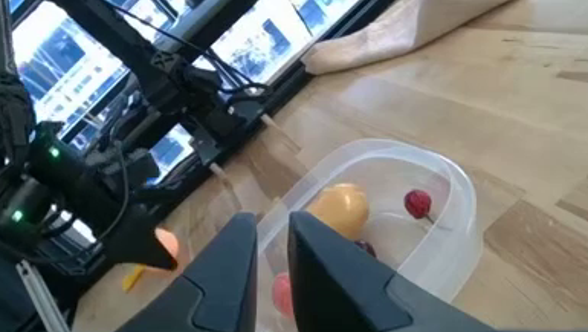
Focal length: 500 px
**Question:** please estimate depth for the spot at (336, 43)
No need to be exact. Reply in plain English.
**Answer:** Looking through the camera, the spot at (336, 43) is about 0.74 metres away.

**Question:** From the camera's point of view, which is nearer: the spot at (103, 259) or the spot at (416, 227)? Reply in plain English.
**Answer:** Of the spot at (416, 227) and the spot at (103, 259), the one nearer the lens is the spot at (416, 227).

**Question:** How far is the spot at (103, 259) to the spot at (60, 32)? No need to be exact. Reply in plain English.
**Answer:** The direct distance between the spot at (103, 259) and the spot at (60, 32) works out to 2.72 metres.

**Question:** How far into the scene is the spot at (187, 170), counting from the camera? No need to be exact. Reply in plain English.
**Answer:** As far as I can tell, the spot at (187, 170) is 0.78 metres from the camera.

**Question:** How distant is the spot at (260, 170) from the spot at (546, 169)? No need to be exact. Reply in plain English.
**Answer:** The spot at (260, 170) lies at a distance from the spot at (546, 169) of about 0.38 metres.

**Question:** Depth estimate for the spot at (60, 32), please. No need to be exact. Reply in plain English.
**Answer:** The range from the camera to the spot at (60, 32) is 2.97 metres.

